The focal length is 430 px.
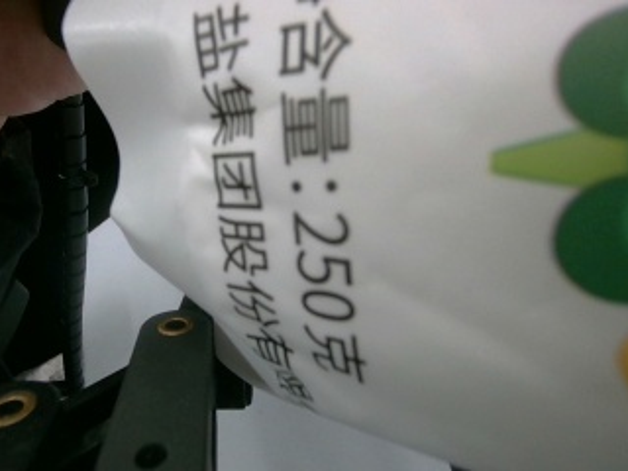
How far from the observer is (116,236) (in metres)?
0.363

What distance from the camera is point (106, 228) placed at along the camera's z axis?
0.380 meters

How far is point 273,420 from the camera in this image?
0.609 feet

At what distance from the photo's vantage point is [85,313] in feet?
1.006

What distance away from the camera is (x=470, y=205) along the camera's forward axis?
0.052m

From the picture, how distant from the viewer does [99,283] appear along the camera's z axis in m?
0.325

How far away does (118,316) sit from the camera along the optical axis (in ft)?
0.936

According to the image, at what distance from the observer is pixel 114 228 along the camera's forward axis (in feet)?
1.223

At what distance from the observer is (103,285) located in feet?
1.051
